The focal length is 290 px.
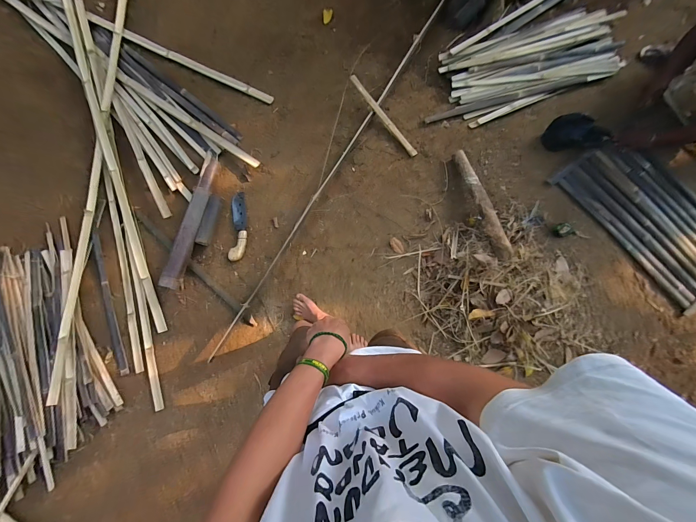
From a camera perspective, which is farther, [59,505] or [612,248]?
[612,248]

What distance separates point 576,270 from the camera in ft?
4.889

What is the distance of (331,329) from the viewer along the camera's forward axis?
52.6 centimetres

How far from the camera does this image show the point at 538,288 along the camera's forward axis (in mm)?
1368

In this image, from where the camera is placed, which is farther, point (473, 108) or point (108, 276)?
point (473, 108)

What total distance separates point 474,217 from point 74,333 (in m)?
2.023

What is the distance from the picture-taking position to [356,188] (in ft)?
5.180

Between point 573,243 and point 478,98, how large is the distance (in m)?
0.960

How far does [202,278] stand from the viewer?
146.5cm

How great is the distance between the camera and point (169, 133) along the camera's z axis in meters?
1.676

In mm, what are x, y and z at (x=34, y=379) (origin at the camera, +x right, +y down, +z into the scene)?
(-1393, 527, 1306)

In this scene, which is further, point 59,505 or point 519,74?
point 519,74

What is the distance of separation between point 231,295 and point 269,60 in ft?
4.808

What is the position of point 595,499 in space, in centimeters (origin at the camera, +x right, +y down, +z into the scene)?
(12.5, 12.1, 14.9)

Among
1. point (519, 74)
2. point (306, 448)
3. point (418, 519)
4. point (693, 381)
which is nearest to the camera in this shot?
point (418, 519)

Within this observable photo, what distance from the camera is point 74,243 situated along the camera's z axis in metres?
1.513

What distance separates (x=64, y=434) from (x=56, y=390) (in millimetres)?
192

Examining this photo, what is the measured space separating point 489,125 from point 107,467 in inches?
101.34

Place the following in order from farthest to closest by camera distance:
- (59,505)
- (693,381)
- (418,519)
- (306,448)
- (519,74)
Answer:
(519,74)
(693,381)
(59,505)
(306,448)
(418,519)

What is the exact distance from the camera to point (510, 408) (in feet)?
0.910

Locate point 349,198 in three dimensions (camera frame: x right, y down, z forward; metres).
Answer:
(0.010, -0.334, 1.567)

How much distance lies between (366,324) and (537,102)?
159.9 centimetres

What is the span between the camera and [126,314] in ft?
4.715
